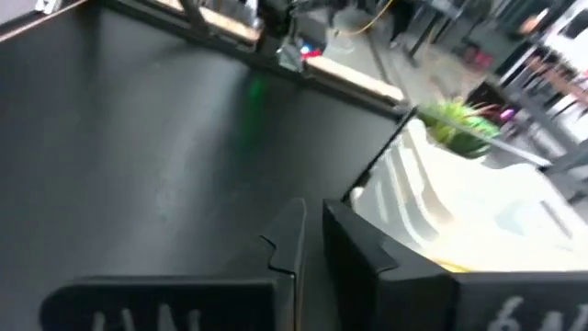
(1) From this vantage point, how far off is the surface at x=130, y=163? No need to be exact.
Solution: 35 cm
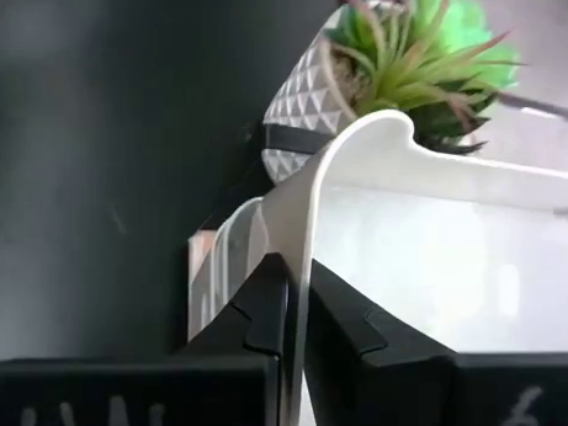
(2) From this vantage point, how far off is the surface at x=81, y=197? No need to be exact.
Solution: 29 cm
